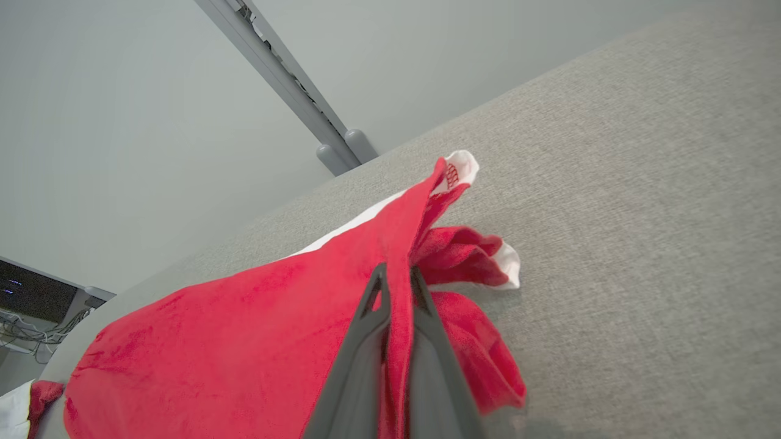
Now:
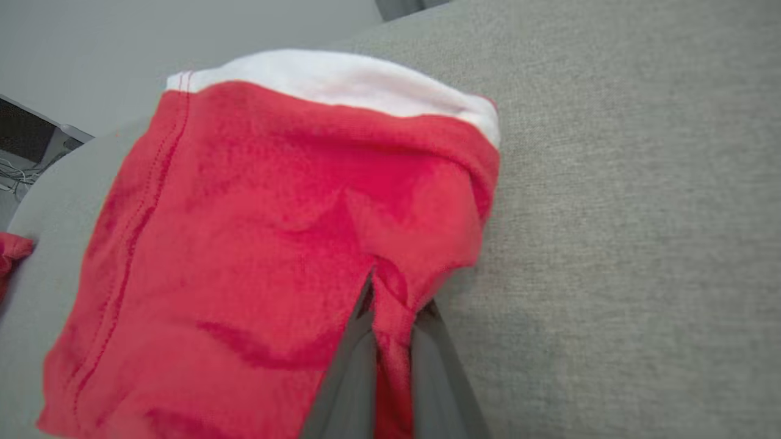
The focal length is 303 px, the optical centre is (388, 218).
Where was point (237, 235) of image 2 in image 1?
[200, 339]
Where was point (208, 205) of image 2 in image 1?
[184, 323]
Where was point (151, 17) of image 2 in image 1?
[164, 196]
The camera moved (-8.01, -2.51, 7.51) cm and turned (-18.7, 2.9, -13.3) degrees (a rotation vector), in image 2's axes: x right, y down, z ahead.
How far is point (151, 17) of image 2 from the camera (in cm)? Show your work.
Same point in image 1: (164, 196)
Lens distortion: too large to triangulate
Estimated depth ≈ 51.1 cm
